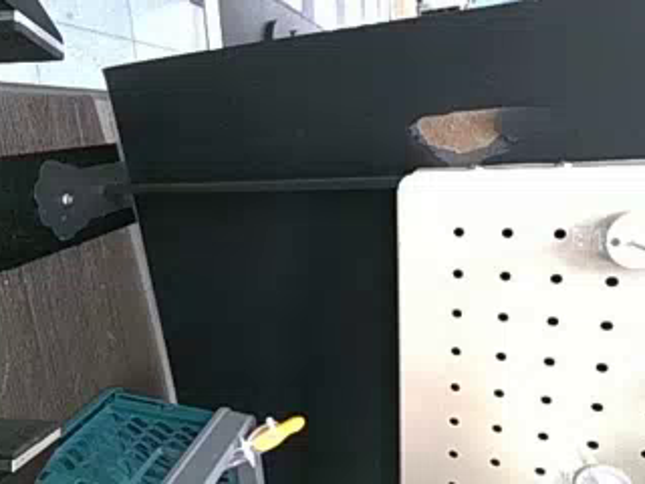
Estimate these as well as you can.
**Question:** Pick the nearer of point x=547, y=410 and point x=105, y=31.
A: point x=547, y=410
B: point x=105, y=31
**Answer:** A: point x=547, y=410

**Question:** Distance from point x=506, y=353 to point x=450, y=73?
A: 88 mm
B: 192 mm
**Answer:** B: 192 mm

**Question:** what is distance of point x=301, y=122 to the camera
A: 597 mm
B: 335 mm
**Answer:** B: 335 mm

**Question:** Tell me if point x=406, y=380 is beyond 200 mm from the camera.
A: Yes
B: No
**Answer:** A: Yes

